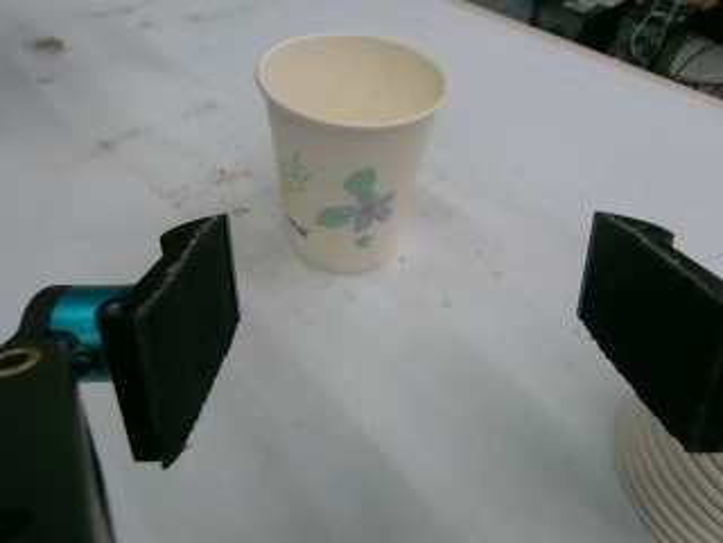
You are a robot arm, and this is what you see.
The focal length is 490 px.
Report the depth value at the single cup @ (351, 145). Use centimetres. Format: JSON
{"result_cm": 16.7}
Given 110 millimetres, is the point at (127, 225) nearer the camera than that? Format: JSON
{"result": false}
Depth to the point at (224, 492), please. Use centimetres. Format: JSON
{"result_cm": 15.4}
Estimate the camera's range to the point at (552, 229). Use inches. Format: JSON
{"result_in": 10.0}
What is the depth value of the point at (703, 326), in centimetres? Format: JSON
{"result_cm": 7.0}
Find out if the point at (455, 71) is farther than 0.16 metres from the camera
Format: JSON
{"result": true}
